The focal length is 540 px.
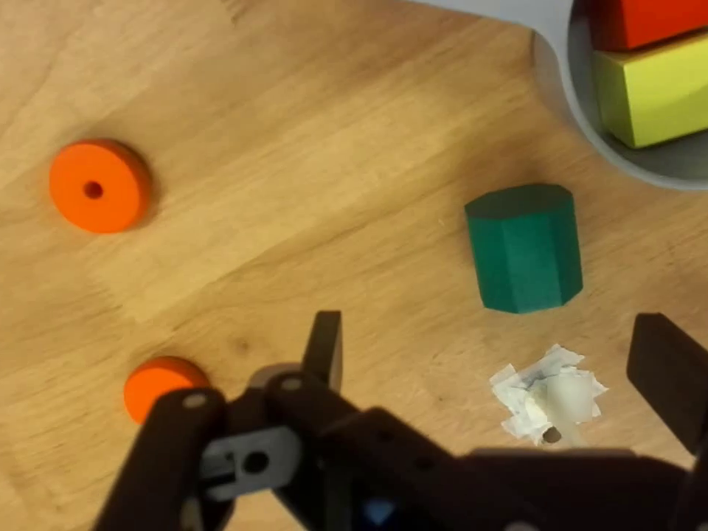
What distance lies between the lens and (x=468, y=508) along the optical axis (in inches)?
2.83

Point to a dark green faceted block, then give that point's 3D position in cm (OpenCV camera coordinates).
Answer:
[526, 254], at (6.0, -0.4, 18.3)

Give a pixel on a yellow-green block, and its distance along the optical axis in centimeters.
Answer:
[684, 88], 16.5 centimeters

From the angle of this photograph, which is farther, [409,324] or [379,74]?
[409,324]

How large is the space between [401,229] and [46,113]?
0.144 metres

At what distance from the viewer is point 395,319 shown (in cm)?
23.5

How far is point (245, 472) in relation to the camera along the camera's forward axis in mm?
114

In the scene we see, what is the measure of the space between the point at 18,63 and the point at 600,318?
0.252 m

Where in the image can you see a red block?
(669, 19)

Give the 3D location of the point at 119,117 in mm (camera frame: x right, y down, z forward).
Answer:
(-90, -57, 214)

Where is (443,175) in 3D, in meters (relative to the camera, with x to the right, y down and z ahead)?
(0.035, -0.036, 0.212)

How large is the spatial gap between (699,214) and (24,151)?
10.61 inches

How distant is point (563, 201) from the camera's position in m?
0.182

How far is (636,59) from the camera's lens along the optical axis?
0.164 meters

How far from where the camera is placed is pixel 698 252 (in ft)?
0.707

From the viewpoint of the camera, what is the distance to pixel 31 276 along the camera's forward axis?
0.790 ft

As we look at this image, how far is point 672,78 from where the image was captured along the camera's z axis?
164mm

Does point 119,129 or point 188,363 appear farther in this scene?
point 188,363

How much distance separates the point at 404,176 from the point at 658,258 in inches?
4.37

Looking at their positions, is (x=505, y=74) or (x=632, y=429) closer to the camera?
(x=505, y=74)
